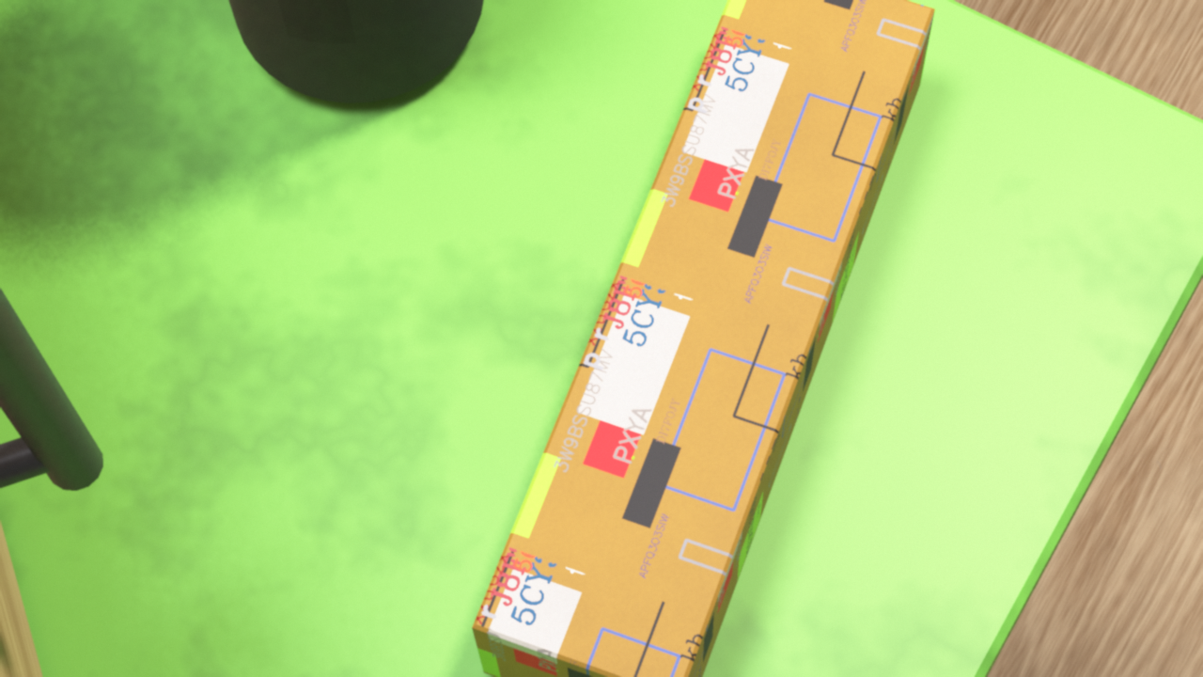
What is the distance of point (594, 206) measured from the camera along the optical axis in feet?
1.918

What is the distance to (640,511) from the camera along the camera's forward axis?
20.28 inches

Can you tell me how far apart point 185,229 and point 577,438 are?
4.83 inches

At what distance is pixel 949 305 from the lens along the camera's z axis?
572 millimetres

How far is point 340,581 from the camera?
1.803 ft

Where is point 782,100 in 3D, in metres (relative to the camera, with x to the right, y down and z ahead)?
(0.041, -0.054, 0.552)

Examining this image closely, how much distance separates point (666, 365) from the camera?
1.732 ft

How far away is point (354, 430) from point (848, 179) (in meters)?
0.127

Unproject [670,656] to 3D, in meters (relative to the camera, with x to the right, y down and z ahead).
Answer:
(0.014, 0.065, 0.503)

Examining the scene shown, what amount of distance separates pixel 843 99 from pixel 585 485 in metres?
0.108

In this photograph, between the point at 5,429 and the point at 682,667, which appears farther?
the point at 5,429

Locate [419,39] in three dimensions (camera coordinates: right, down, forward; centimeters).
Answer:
(-4.3, -7.0, 57.3)

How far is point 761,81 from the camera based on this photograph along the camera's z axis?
55.4 centimetres

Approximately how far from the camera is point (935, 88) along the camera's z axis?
0.595m

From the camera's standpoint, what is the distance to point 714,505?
515 mm

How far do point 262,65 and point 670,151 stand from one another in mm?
110

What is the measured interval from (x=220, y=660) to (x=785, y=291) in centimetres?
14.9

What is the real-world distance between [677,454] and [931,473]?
2.73 inches

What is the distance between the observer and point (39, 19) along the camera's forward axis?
0.608 metres

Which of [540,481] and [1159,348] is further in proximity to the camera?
[1159,348]
